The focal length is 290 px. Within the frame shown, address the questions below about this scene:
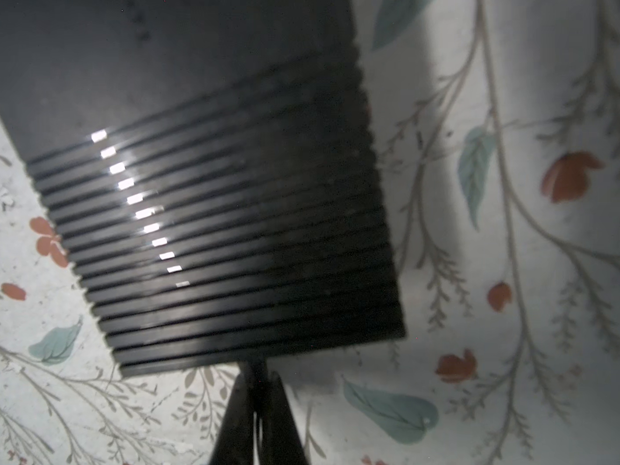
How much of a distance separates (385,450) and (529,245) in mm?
79

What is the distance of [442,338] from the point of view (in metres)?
0.096

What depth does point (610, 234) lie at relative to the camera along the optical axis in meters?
0.085

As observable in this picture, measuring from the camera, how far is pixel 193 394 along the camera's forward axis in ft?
0.343

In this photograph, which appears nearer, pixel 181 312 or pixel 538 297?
pixel 181 312

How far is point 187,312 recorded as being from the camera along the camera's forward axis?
0.062 meters

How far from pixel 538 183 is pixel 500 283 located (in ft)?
0.084

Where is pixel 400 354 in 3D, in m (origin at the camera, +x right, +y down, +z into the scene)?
(0.026, 0.034, 0.098)

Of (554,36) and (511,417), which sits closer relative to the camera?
(554,36)

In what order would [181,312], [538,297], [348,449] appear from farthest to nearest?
[348,449] > [538,297] > [181,312]

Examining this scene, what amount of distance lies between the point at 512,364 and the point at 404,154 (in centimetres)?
6.8

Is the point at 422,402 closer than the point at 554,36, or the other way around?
the point at 554,36

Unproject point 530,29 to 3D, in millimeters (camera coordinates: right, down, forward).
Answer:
(44, -39, 68)

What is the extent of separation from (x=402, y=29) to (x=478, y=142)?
30mm

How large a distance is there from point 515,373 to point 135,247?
4.36 inches

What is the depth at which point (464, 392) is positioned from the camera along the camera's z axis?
10.3 centimetres

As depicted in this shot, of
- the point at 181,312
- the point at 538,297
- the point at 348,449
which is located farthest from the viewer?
the point at 348,449

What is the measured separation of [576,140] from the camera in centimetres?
7.6

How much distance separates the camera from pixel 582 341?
0.096m

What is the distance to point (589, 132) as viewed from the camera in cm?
7.6

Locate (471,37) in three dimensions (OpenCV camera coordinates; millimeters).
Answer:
(33, -39, 68)

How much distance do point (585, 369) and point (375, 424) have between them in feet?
0.199

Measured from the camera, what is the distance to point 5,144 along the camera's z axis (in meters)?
0.071
